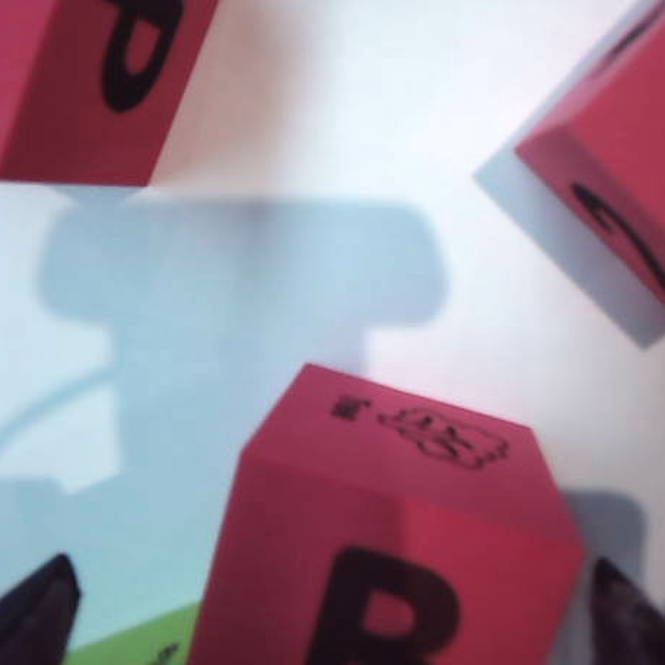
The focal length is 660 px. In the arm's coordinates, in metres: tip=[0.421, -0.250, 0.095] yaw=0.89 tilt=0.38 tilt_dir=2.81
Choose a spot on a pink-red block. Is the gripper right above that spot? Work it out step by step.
Pink-red block: pixel (400, 530)
Spot straight below the gripper: (330, 579)
Offset right in the image ≈ 0.010 m
Offset up in the image ≈ 0.008 m
Image right, in the arm's axes = (cos(yaw), sin(yaw)) = (cos(0.89), sin(0.89)) = (0.629, 0.777)
Image up, in the arm's axes = (-sin(yaw), cos(yaw)) = (-0.777, 0.629)
Move = offset right * image right + offset up * image up = 0.010 * (0.629, 0.777) + 0.008 * (-0.777, 0.629) = (0.000, 0.013) m
Target = tip + move = (0.421, -0.250) + (0.000, 0.013) = (0.421, -0.237) m
Distance to move = sqrt(0.000^2 + 0.013^2) = 0.013 m
Lined up (within 0.02 m)? 0.013 < 0.02, so yes
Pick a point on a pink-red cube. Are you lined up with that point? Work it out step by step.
Pink-red cube: pixel (56, 66)
Spot straight below the gripper: (330, 579)
Offset right in the image ≈ -0.039 m
Offset up in the image ≈ 0.071 m
Image right, in the arm's axes = (cos(yaw), sin(yaw)) = (cos(0.89), sin(0.89)) = (0.629, 0.777)
Image up, in the arm's axes = (-sin(yaw), cos(yaw)) = (-0.777, 0.629)
Move = offset right * image right + offset up * image up = -0.039 * (0.629, 0.777) + 0.071 * (-0.777, 0.629) = (-0.080, 0.014) m
Target = tip + move = (0.421, -0.250) + (-0.080, 0.014) = (0.341, -0.236) m
Distance to move = sqrt((-0.080)^2 + 0.014^2) = 0.081 m
Lined up (within 0.02 m)? 0.081 >= 0.02, so no
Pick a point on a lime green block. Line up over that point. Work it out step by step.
Lime green block: pixel (159, 642)
Spot straight below the gripper: (330, 579)
Offset right in the image ≈ -0.045 m
Offset up in the image ≈ -0.039 m
Image right, in the arm's axes = (cos(yaw), sin(yaw)) = (cos(0.89), sin(0.89)) = (0.629, 0.777)
Image up, in the arm's axes = (-sin(yaw), cos(yaw)) = (-0.777, 0.629)
Move = offset right * image right + offset up * image up = -0.045 * (0.629, 0.777) + (-0.039) * (-0.777, 0.629) = (0.002, -0.059) m
Target = tip + move = (0.421, -0.250) + (0.002, -0.059) = (0.423, -0.309) m
Distance to move = sqrt(0.002^2 + (-0.059)^2) = 0.059 m
Lined up before the move (within 0.02 m)? 0.059 >= 0.02, so no
